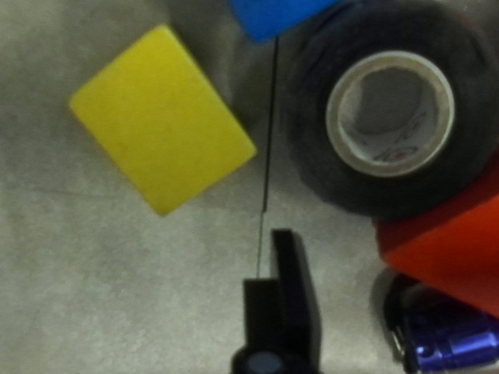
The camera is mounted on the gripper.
1. Name the smaller of the two real objects: the yellow block at (163, 122) or the black tape roll.
yellow block
2. Which way must the red triangular block at (475, 241) move to reach the yellow block at (163, 122), left or right?
left
3. Relative to the photo, should the yellow block at (163, 122) be pushed down or up so it arrives at the red triangular block at (475, 241)?
down
4. The location of the yellow block at (163, 122): how do I move the black tape roll at (479, 104) there, using the camera's left/right, up/down and forward/back? Answer in mm. A rough figure will do. Use signs: + is right and down and forward.
-78, 3, 8
